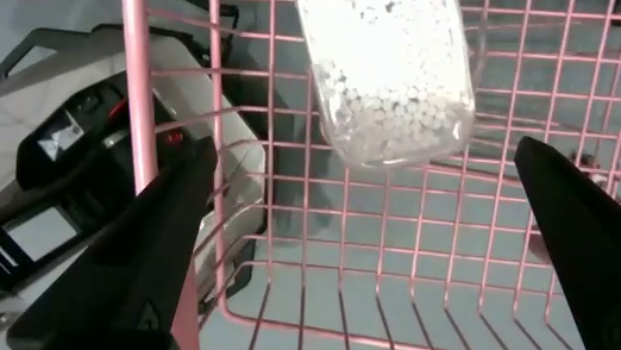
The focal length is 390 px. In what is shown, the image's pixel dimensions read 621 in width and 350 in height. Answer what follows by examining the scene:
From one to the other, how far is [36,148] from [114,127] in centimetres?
17.6

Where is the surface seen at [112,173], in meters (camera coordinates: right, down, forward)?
(-0.367, -0.004, 0.754)

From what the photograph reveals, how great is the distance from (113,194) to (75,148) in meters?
0.143

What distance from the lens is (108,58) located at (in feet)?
2.063

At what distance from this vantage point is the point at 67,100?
764 mm

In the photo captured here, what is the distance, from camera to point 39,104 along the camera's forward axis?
704 mm

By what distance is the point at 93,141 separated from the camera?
778mm

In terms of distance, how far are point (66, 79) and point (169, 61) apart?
0.562 feet

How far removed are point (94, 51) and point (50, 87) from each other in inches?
4.19

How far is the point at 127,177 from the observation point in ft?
2.478

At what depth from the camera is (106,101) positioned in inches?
29.47

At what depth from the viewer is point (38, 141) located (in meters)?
0.805

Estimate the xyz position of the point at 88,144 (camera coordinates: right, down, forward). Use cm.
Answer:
(-42.6, -5.9, 78.2)

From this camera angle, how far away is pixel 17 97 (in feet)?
2.291

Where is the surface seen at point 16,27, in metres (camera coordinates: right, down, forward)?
(-0.722, -0.362, 1.003)

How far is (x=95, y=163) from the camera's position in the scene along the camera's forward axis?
0.750 meters
